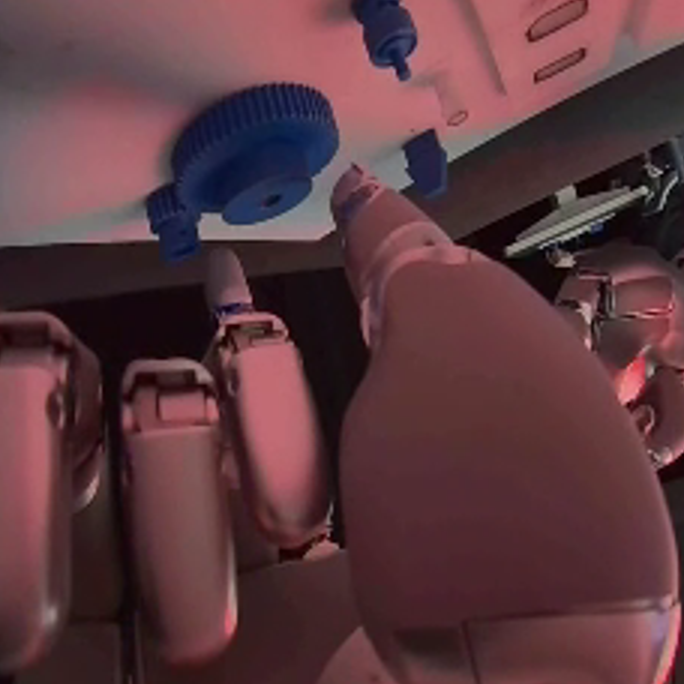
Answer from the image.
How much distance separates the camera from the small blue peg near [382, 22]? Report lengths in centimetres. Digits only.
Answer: 9.1
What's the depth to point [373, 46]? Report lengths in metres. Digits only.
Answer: 0.094
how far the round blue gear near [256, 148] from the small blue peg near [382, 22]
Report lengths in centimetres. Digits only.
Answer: 5.1
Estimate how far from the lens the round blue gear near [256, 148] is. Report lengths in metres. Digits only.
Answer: 0.121
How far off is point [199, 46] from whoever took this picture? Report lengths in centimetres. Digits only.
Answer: 8.8
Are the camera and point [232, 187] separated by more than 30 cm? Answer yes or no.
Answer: No.
